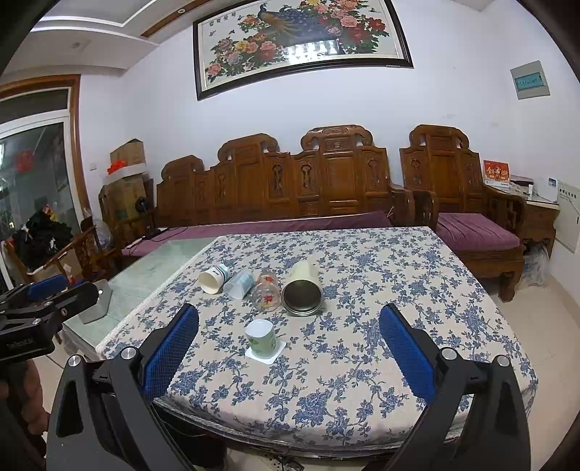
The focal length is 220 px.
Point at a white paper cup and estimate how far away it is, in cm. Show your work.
Position in the image: (260, 336)
Edge pixels: (248, 341), (275, 335)
Apparent size = sqrt((275 - 248)^2 + (341 - 335)^2) = 28 px
Actual size: about 4.7 cm
Depth = focal length * actual size / apparent size = 220 * 4.7 / 28 = 36.9 cm
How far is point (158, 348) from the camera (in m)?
0.074
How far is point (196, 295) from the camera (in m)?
0.599
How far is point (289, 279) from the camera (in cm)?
46.8
